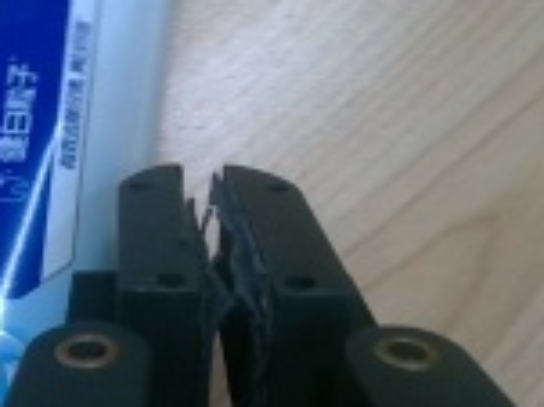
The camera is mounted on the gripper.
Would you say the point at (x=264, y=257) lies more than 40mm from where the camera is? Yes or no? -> yes
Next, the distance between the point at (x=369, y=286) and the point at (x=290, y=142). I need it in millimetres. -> 28
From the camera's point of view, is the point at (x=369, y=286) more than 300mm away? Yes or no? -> no
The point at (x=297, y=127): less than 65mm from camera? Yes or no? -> no
